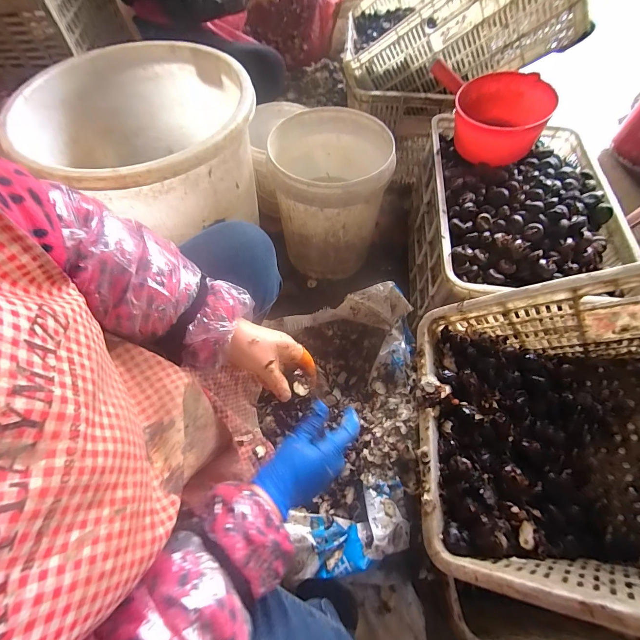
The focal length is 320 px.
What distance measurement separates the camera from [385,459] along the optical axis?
599 millimetres

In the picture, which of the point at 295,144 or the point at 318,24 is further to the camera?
the point at 318,24

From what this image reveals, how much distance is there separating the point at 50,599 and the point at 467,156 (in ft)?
3.110

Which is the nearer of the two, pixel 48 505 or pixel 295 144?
pixel 48 505

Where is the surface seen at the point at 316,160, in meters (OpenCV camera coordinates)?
(-0.009, -0.459, 0.933)

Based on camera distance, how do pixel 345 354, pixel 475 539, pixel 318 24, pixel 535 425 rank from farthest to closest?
1. pixel 318 24
2. pixel 345 354
3. pixel 535 425
4. pixel 475 539

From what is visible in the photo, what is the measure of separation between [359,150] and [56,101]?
71.8cm

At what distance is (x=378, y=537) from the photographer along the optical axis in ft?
1.683

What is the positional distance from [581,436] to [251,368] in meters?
0.591

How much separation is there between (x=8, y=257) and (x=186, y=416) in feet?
0.713

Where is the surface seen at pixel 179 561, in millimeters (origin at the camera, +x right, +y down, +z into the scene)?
(-116, 200, 270)

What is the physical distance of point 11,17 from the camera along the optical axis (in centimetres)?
75.4

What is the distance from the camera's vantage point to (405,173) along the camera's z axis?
1.194 metres

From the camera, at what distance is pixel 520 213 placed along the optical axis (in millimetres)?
678

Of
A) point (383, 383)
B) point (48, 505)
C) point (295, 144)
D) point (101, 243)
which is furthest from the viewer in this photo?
point (295, 144)

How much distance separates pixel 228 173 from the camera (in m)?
0.646

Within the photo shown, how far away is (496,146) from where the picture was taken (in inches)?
29.10

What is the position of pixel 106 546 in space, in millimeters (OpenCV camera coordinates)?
(-124, 132, 190)

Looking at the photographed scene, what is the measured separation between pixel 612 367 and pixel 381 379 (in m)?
0.424

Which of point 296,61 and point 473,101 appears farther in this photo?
point 296,61

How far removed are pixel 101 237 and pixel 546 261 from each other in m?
0.737

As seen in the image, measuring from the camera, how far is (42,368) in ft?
0.575

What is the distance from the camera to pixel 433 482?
444mm
